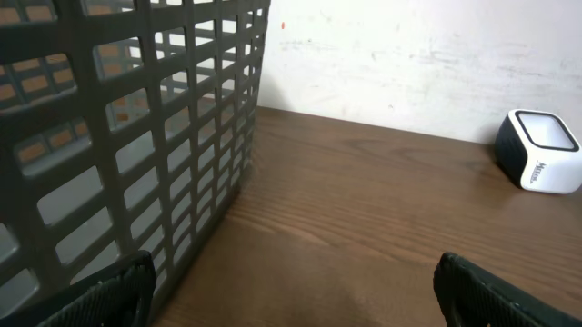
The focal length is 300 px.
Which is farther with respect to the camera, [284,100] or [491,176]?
[284,100]

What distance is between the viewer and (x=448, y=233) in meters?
0.348

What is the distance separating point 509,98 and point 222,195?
0.523 m

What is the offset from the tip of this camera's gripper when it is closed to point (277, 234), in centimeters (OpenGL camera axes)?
(-1.6, -4.4, -22.9)

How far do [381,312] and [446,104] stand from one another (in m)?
0.425

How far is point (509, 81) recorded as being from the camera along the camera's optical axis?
0.501 m

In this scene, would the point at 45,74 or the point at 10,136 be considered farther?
the point at 45,74

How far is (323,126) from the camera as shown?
56.8 cm

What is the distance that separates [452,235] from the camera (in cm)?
34.5

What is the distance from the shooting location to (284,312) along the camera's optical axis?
0.824 ft

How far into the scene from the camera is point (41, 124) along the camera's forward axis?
0.094m

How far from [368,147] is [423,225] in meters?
0.187

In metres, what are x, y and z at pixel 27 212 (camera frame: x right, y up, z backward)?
(-0.088, -0.016, -0.097)

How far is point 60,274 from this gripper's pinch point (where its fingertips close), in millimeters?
95

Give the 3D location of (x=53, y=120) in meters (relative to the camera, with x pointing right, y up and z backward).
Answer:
(-0.080, 0.015, -0.097)

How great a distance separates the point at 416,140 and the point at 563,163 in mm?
208

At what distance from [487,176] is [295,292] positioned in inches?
14.65

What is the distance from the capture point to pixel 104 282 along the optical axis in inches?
2.87

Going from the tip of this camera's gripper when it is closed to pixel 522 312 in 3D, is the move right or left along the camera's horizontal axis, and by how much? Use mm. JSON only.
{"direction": "right", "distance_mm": 49}

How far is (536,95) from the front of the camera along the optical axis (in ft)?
1.647

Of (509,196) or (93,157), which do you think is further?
(509,196)

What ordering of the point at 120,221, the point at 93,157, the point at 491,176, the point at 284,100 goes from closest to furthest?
1. the point at 93,157
2. the point at 120,221
3. the point at 491,176
4. the point at 284,100

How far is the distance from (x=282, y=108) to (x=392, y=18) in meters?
0.264

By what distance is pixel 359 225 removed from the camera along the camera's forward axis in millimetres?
348

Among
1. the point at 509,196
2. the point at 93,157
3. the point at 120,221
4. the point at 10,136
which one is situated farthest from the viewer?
the point at 509,196

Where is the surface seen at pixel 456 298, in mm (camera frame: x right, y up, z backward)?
(47, -39, -84)

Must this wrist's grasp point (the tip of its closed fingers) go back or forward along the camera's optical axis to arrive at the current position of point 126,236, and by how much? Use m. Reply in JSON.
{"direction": "forward", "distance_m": 0.057}
